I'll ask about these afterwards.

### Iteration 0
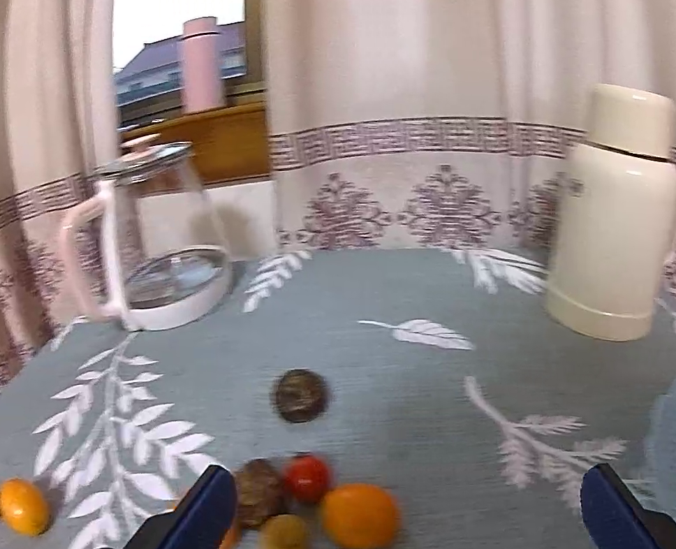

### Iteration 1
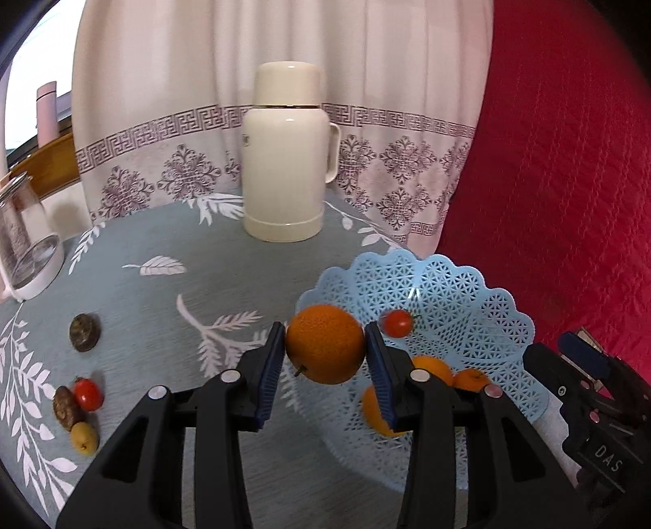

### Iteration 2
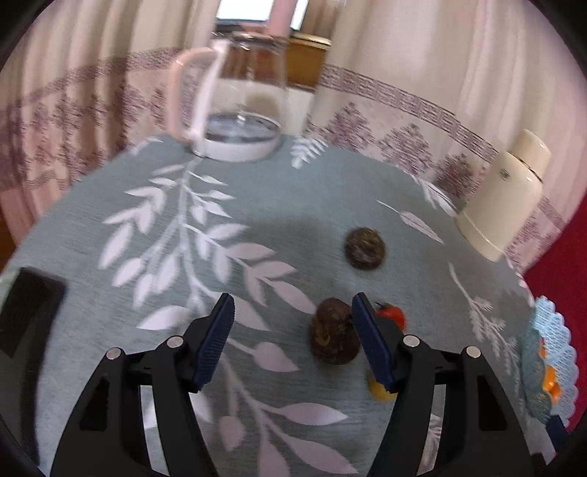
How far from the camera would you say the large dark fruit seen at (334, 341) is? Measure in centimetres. 12.0 centimetres
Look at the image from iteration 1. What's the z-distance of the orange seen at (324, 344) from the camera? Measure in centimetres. 10.3 centimetres
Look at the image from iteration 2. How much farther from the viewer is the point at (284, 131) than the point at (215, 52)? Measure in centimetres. 29.8 centimetres
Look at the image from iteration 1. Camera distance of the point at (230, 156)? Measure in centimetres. 47.6 centimetres
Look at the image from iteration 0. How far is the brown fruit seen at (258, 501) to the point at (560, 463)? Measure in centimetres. 19.1 centimetres
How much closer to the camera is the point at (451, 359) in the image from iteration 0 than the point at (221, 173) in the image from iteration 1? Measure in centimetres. 12.5 centimetres
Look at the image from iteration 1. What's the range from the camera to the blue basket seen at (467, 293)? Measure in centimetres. 22.6 centimetres
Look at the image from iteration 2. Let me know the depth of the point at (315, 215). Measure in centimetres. 24.7 centimetres
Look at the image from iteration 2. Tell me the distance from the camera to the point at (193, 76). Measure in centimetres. 22.5 centimetres
